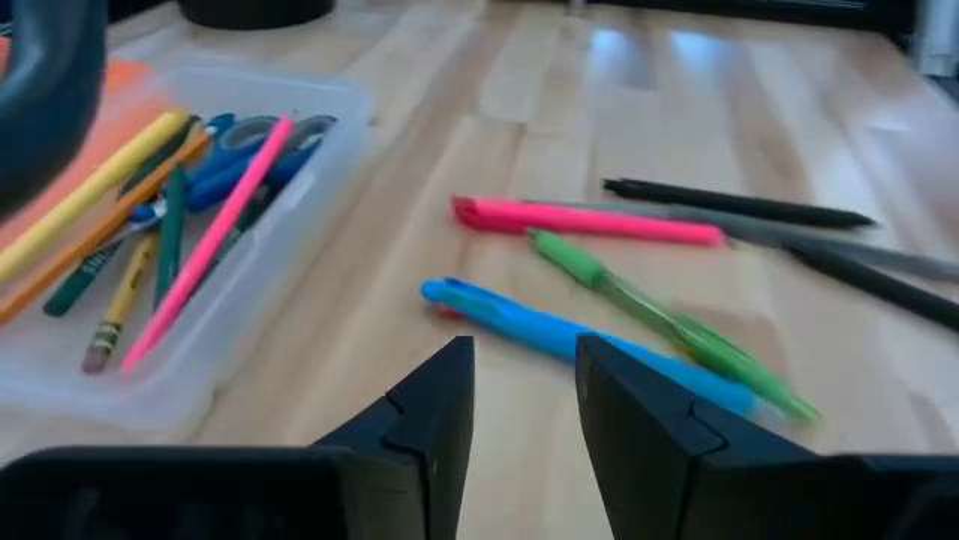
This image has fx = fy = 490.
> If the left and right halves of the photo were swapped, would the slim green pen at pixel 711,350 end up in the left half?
yes
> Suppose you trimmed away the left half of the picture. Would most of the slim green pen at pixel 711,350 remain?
yes
